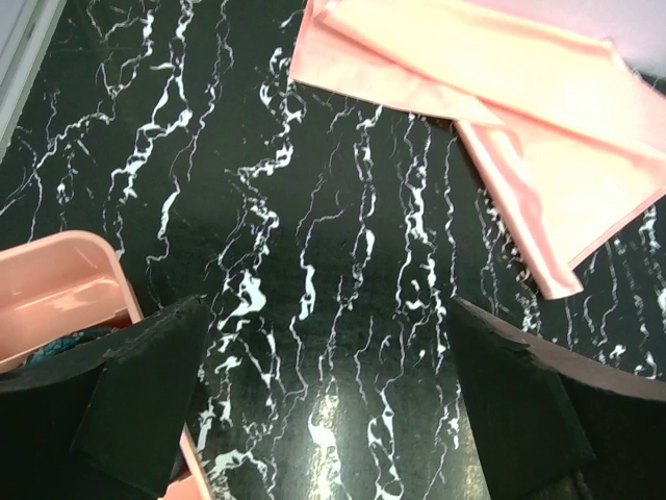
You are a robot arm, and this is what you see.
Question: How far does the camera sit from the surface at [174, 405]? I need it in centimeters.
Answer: 11.6

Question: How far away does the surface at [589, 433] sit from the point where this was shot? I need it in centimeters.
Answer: 7.0

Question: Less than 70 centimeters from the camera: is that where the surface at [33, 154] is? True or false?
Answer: true

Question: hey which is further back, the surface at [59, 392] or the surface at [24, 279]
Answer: surface at [24, 279]

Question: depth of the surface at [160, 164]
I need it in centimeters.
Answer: 38.8

